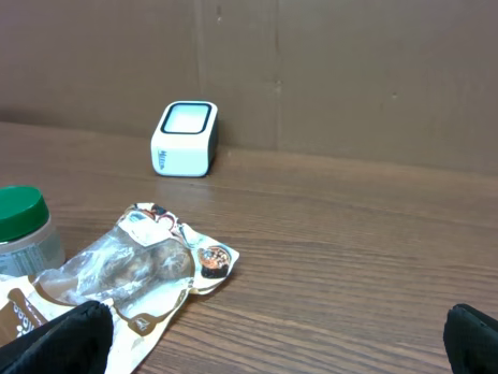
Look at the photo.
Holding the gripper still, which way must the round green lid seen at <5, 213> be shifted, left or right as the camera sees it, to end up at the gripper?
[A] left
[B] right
B
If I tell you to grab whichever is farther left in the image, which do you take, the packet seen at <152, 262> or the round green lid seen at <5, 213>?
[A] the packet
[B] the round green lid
B
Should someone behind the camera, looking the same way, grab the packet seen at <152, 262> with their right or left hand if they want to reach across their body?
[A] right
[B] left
A
